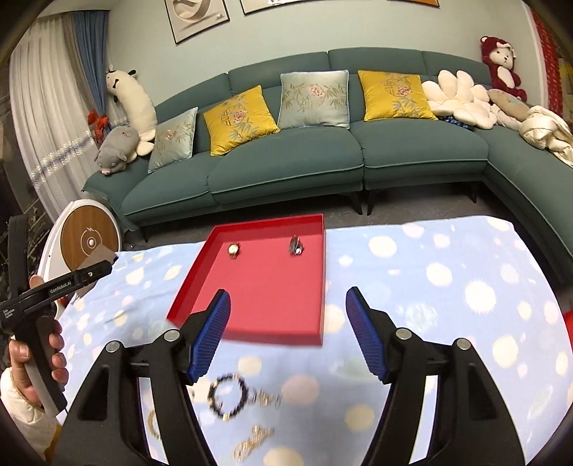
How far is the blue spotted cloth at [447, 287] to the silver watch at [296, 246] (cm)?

28.1

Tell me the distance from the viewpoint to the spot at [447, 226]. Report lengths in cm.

36.2

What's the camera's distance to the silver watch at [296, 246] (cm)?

41.3

